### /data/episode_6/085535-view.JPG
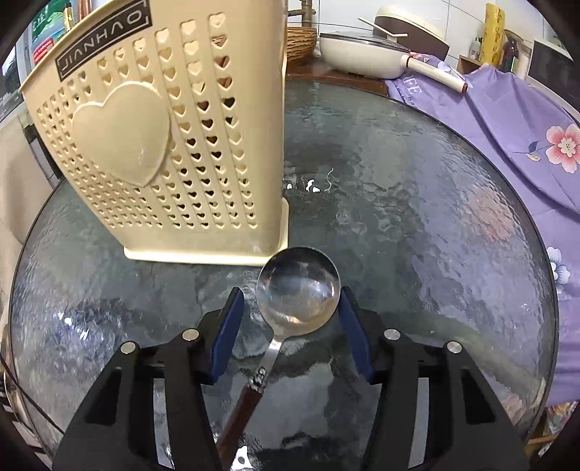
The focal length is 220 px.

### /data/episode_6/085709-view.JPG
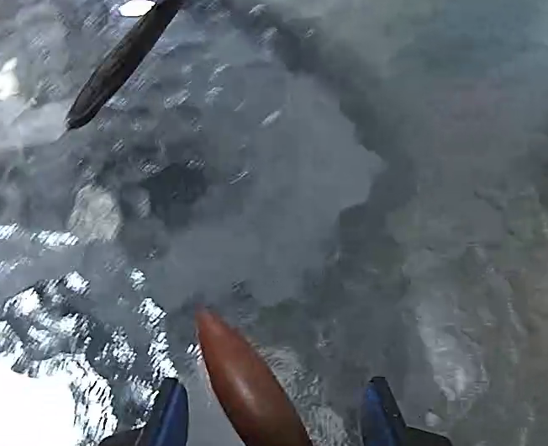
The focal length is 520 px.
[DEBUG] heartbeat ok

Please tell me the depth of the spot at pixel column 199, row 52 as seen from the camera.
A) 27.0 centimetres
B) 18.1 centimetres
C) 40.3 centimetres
B) 18.1 centimetres
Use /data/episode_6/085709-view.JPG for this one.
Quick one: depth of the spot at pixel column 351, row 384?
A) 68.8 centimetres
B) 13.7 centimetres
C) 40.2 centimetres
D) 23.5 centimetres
B) 13.7 centimetres
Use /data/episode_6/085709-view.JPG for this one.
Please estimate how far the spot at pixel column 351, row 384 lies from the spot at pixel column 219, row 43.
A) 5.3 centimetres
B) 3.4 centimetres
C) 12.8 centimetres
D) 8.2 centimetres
C) 12.8 centimetres
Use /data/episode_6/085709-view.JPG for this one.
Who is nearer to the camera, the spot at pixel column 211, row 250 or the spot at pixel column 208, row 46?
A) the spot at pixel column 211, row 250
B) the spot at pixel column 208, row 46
A) the spot at pixel column 211, row 250
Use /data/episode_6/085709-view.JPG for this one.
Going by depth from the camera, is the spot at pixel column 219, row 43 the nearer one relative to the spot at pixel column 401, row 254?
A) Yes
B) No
B) No
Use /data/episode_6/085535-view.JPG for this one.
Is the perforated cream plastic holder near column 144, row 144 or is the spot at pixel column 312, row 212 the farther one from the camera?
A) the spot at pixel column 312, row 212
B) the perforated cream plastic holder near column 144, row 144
A) the spot at pixel column 312, row 212
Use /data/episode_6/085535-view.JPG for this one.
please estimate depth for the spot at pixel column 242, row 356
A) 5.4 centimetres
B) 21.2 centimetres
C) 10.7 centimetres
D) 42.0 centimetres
C) 10.7 centimetres
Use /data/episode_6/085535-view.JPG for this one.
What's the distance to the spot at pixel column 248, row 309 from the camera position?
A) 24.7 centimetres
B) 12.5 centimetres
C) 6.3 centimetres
B) 12.5 centimetres
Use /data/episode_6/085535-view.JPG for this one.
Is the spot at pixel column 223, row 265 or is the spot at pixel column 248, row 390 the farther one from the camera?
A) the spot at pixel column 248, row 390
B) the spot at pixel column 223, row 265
B) the spot at pixel column 223, row 265
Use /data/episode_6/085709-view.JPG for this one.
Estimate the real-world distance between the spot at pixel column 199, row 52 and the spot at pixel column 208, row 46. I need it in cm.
0.5 centimetres
